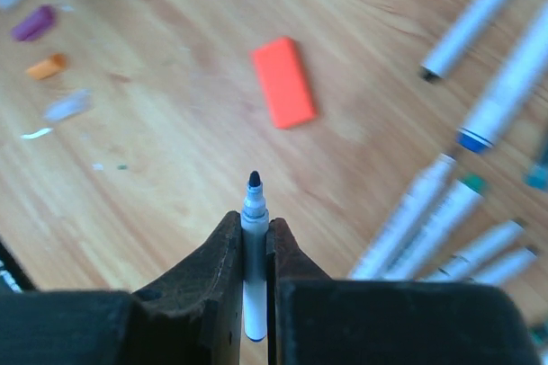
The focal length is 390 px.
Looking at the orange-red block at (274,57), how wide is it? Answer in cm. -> about 2.6 cm
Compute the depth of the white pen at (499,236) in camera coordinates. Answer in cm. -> about 20.2 cm
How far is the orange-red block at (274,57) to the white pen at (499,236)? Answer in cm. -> about 15.9 cm
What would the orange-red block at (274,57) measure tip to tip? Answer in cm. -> about 5.1 cm
